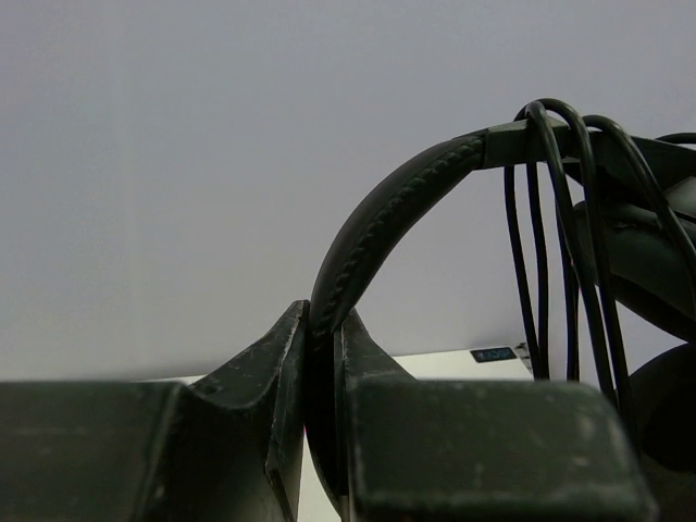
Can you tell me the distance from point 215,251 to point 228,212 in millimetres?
66

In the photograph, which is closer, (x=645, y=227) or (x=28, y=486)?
(x=28, y=486)

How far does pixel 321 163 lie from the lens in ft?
1.804

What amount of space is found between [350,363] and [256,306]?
0.603 m

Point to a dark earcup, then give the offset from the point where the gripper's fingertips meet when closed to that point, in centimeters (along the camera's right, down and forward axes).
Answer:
(663,436), offset (11.7, 4.2, -0.4)

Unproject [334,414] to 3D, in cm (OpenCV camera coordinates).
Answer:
(-0.1, 3.9, 11.1)

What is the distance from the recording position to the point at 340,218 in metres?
0.613

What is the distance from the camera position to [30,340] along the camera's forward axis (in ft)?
1.955

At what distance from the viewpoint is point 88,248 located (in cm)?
53.3

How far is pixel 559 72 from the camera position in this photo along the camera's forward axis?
0.556m

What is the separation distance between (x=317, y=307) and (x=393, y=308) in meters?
0.666

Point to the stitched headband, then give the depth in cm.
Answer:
(381, 223), 11.4 cm

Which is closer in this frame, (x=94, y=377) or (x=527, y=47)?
(x=527, y=47)

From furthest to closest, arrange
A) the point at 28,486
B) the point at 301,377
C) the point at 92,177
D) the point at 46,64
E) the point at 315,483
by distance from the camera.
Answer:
the point at 315,483 > the point at 92,177 > the point at 46,64 > the point at 301,377 > the point at 28,486

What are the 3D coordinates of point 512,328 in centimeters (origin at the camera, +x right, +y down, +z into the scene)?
(37.7, 13.9, 92.7)

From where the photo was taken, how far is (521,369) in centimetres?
90.5

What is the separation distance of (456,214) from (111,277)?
20.01 inches

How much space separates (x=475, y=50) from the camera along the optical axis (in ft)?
1.665

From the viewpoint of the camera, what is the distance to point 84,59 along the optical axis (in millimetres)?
408
